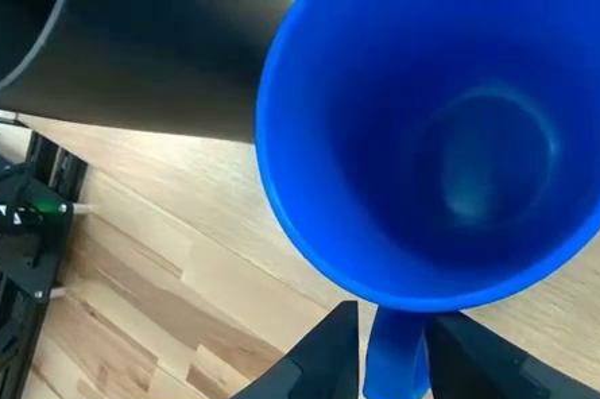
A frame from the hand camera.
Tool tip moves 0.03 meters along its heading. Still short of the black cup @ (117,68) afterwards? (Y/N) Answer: N
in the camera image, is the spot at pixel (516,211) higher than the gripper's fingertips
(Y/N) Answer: Y
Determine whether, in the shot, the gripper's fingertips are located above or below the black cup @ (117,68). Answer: Below
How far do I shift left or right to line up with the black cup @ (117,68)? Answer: Left by 7 centimeters
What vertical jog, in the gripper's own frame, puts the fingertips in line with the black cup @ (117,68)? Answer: Up by 6 centimeters
